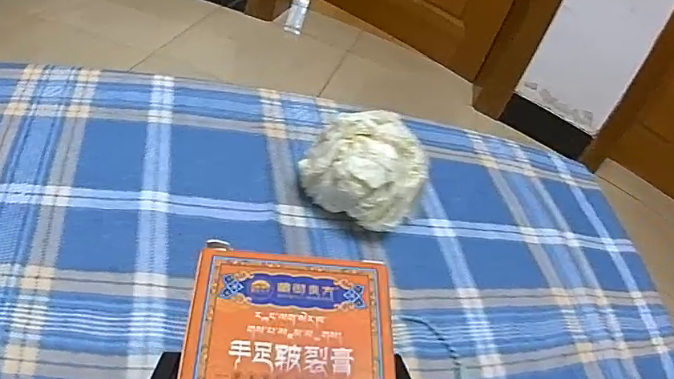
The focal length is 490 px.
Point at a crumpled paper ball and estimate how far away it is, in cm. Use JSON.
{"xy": [365, 170], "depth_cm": 21.8}
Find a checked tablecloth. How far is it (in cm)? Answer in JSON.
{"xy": [13, 286], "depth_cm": 17.8}
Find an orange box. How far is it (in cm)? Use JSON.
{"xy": [281, 362], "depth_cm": 9.9}
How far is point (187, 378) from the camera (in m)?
0.095
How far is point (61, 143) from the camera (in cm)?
23.7
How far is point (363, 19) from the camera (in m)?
1.859
